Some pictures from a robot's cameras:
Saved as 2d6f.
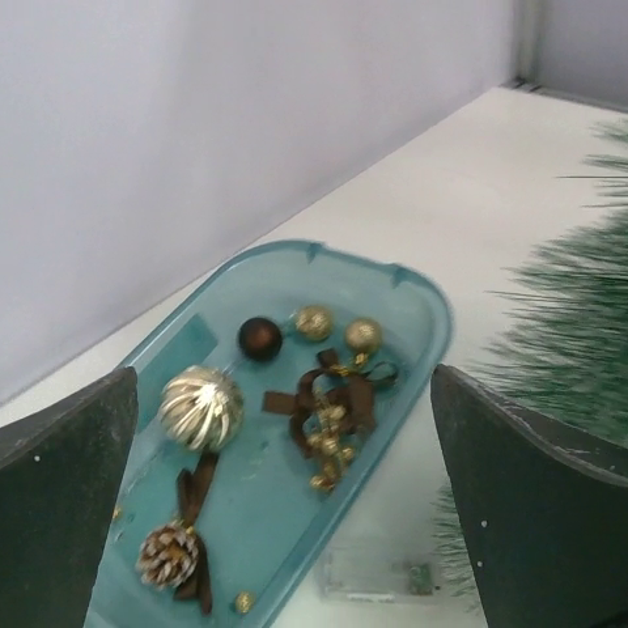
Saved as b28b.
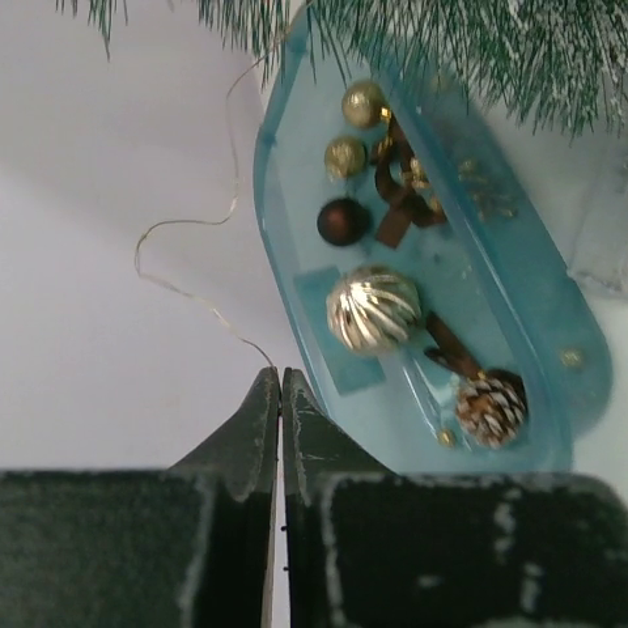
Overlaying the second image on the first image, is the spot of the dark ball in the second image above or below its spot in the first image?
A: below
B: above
B

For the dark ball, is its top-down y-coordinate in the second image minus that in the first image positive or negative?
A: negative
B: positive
A

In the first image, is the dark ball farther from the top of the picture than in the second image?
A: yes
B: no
A

